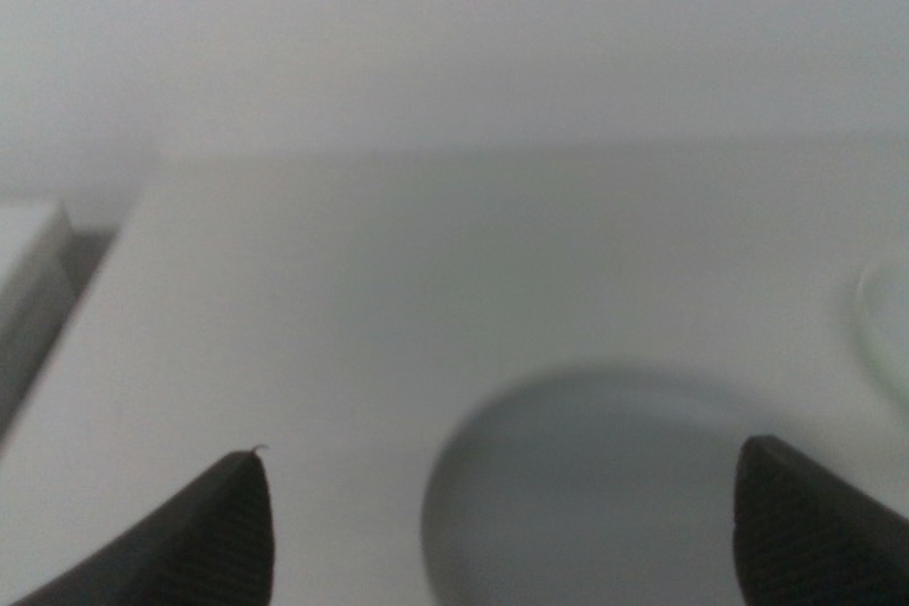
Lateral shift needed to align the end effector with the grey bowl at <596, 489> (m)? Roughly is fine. right: 0.05 m
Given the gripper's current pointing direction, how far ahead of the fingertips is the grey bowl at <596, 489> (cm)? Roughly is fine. 18 cm
